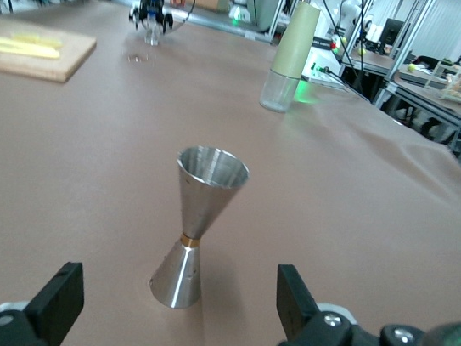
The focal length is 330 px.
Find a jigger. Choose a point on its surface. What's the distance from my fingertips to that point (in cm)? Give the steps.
Where the fingertips would meet: pixel (182, 270), depth: about 16.4 cm
Jigger: pixel (213, 175), depth: about 22.6 cm
Ahead = object depth - fingertip depth = 22.6 - 16.4 = 6.2 cm
Right of the fingertips: about 1.8 cm
Down from the fingertips: about -4.2 cm
Distance = sqrt(ahead^2 + right^2 + down^2) = sqrt(6.2^2 + 1.8^2 + (-4.2)^2) = 7.7 cm
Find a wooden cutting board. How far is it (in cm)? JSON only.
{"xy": [77, 48], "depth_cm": 74.4}
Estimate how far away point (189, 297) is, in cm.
24.5
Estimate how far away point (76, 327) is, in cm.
21.2
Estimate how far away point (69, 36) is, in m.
0.819
